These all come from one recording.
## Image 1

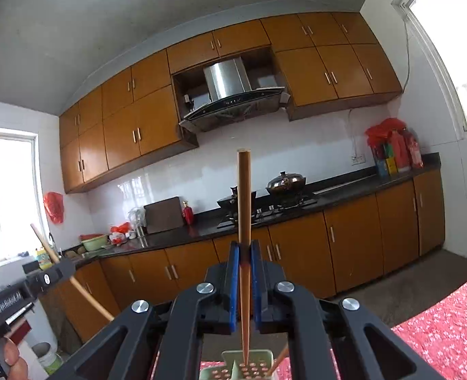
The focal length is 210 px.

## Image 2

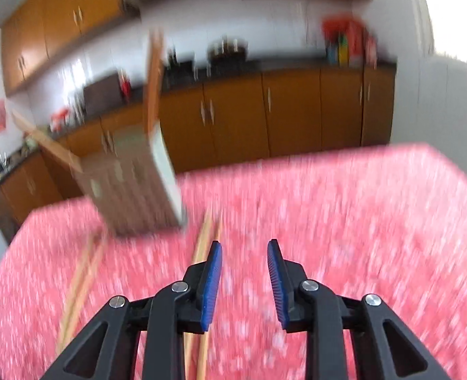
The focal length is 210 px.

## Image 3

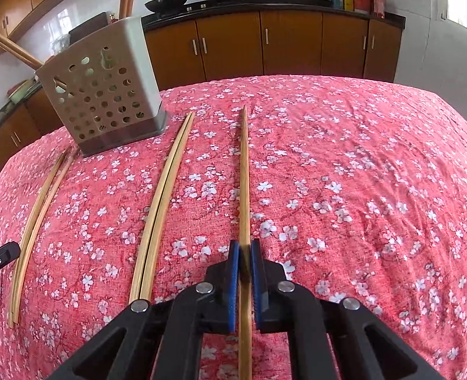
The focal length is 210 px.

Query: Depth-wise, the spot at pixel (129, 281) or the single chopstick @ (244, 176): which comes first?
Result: spot at pixel (129, 281)
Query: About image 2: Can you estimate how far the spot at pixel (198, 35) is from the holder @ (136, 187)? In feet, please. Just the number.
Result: 6.0
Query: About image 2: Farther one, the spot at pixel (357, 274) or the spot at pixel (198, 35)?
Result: spot at pixel (198, 35)
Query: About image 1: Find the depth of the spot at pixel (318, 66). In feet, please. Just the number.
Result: 4.7
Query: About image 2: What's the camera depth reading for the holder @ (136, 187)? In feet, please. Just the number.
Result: 0.8
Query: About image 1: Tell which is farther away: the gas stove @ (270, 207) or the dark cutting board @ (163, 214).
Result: dark cutting board
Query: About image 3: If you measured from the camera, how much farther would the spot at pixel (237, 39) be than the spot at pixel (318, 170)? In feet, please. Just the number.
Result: 2.9
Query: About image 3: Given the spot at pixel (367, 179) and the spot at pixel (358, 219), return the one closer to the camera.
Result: spot at pixel (358, 219)
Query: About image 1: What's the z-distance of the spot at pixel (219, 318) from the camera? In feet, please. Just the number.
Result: 0.2
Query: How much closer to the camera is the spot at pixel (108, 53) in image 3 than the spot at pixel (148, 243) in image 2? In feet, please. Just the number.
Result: 0.5
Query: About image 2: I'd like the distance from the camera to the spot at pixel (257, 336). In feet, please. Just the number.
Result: 0.6
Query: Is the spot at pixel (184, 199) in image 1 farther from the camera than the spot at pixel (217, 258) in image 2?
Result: yes
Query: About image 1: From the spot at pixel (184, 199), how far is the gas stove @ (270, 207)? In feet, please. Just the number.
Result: 3.0
